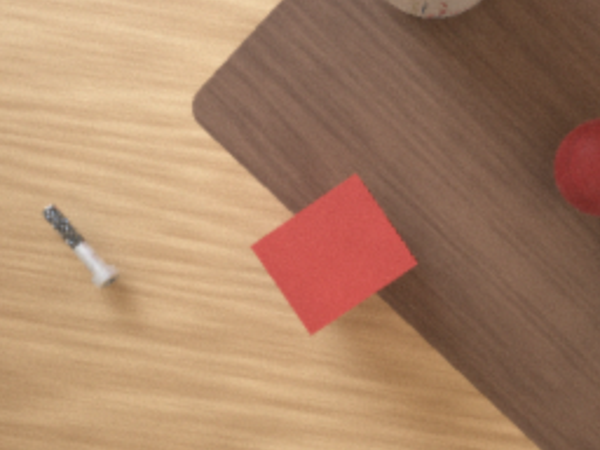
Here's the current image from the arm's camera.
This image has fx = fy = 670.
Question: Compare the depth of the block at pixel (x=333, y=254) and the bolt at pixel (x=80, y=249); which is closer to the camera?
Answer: the block

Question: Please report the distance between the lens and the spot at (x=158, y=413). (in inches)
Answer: 13.0in

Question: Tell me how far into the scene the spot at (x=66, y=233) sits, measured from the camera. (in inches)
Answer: 13.0in

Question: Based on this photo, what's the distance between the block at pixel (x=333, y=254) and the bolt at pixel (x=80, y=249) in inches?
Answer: 5.3in

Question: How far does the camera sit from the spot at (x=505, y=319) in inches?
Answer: 11.9in

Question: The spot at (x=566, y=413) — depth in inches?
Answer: 11.7in

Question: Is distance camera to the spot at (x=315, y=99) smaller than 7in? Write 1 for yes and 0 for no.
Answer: 0

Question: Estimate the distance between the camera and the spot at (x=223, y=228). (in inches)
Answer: 12.9in

